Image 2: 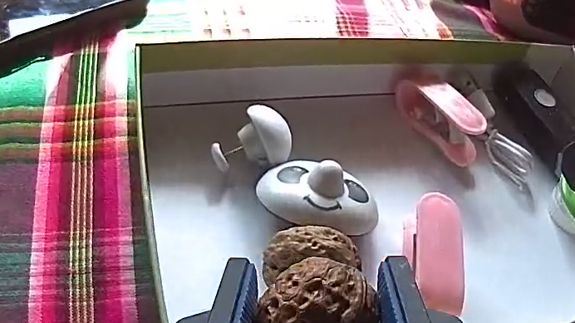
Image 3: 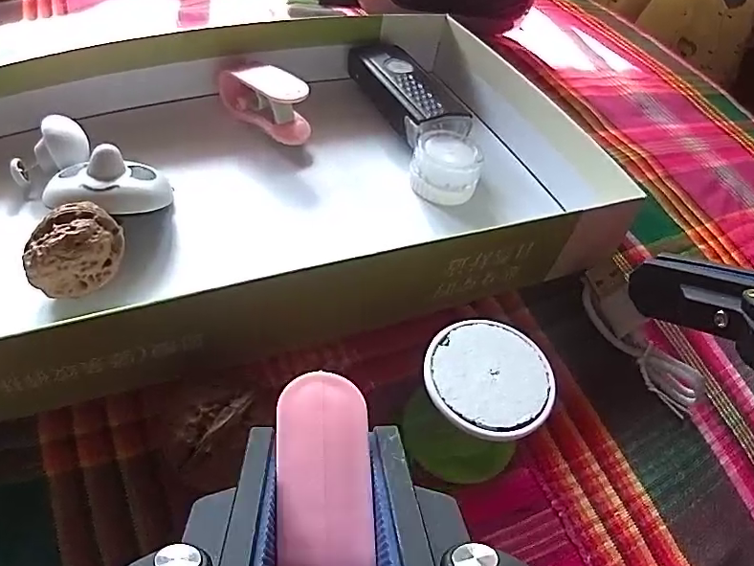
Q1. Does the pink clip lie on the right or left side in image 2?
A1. right

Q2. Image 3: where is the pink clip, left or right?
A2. left

